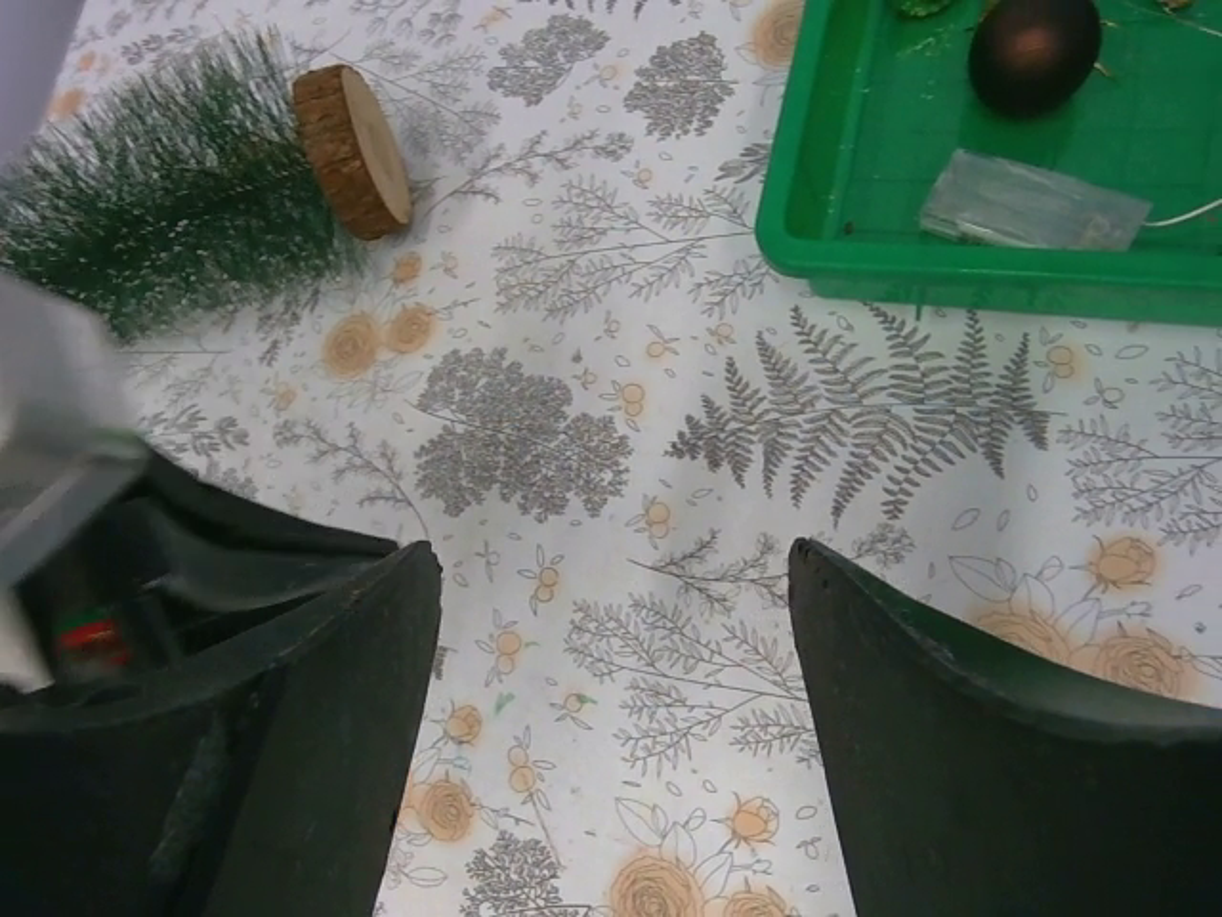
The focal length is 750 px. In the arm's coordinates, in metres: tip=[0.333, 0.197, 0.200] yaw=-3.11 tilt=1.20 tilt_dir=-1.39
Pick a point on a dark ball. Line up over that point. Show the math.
Dark ball: pixel (1033, 56)
Going straight down, the gripper lands at: (780, 631)
Error right in the image ≈ 0.125 m
Error up in the image ≈ 0.212 m
Image right, in the arm's axes = (cos(yaw), sin(yaw)) = (cos(-3.11), sin(-3.11)) = (-1.000, -0.032)
Image up, in the arm's axes = (-sin(yaw), cos(yaw)) = (0.032, -1.000)
Move = error right × image right + error up × image up = 0.125 × (-1.000, -0.032) + 0.212 × (0.032, -1.000) = (-0.118, -0.216) m
Goal = tip + move = (0.333, 0.197) + (-0.118, -0.216) = (0.215, -0.019) m
Distance to move = √((-0.118)² + (-0.216)²) = 0.246 m
Lined up before the move (within 0.02 m)? 0.246 ≥ 0.02, so no
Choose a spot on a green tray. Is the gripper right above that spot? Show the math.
Green tray: pixel (881, 106)
Going straight down, the gripper lands at: (780, 631)
Error right in the image ≈ 0.068 m
Error up in the image ≈ 0.237 m
Image right, in the arm's axes = (cos(yaw), sin(yaw)) = (cos(-3.11), sin(-3.11)) = (-1.000, -0.032)
Image up, in the arm's axes = (-sin(yaw), cos(yaw)) = (0.032, -1.000)
Move = error right × image right + error up × image up = 0.068 × (-1.000, -0.032) + 0.237 × (0.032, -1.000) = (-0.060, -0.239) m
Goal = tip + move = (0.333, 0.197) + (-0.060, -0.239) = (0.273, -0.042) m
Distance to move = √((-0.060)² + (-0.239)²) = 0.246 m
Lined up (within 0.02 m)? 0.246 ≥ 0.02, so no
